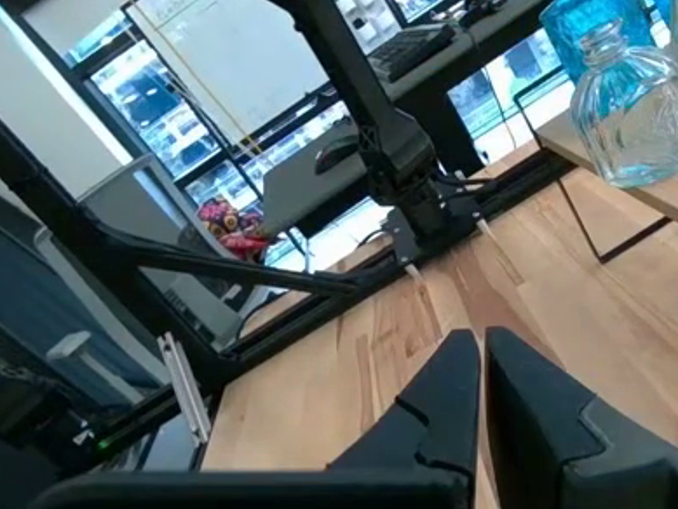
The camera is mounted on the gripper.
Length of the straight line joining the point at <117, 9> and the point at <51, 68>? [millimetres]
503 millimetres
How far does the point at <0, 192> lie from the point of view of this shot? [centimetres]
337.0 centimetres
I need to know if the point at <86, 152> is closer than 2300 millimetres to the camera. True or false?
false
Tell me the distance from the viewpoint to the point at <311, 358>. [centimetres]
71.5 centimetres
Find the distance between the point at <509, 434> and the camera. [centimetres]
7.7 centimetres
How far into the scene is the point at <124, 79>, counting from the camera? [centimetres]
342.8 centimetres
